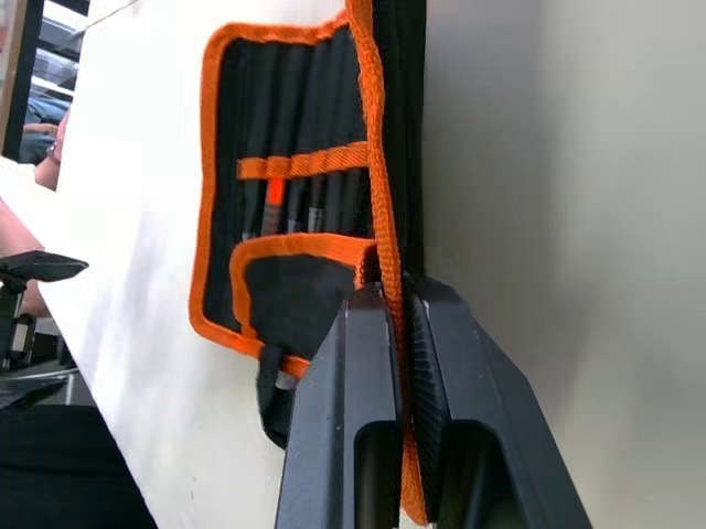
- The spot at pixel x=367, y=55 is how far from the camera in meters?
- Roughly 0.099 m from the viewpoint.
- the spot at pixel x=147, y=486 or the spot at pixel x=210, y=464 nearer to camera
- The spot at pixel x=210, y=464.
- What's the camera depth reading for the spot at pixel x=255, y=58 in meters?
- Approximately 0.205 m.
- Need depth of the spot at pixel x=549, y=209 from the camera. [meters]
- Estimated at 0.118 m.
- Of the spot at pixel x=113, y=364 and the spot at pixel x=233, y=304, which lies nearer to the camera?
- the spot at pixel x=233, y=304
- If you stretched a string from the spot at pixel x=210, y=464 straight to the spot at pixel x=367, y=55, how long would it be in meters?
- About 0.229 m apart.
